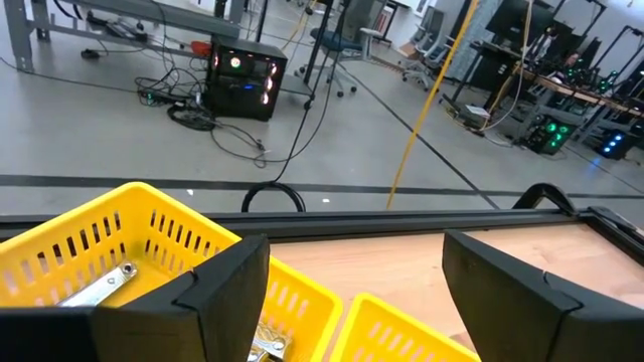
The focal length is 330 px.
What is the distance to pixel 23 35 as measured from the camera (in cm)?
195.4

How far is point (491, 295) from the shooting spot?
0.079m

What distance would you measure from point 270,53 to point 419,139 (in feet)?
5.468

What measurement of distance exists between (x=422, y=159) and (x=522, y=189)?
1.033 meters

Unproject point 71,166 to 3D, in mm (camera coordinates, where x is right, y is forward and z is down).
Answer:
(-1144, 1460, -81)

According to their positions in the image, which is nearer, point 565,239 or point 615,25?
point 565,239

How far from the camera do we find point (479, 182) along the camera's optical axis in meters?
2.773

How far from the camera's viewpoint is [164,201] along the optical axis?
0.205m

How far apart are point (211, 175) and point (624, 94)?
5444mm

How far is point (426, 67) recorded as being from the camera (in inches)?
199.03

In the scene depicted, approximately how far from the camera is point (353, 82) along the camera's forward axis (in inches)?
155.35

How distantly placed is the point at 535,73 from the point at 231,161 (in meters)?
3.656

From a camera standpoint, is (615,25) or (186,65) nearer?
(186,65)

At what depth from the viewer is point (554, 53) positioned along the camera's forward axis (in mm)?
3873

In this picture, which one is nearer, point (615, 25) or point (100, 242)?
point (100, 242)

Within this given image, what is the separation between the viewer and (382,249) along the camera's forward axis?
32.4 cm

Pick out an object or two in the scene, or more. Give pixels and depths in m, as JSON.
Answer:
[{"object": "silvery packet", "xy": [101, 287], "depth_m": 0.196}, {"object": "yellow tray", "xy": [151, 226], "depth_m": 0.214}]

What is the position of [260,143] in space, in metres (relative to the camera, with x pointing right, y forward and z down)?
(-0.422, 2.138, -0.268)
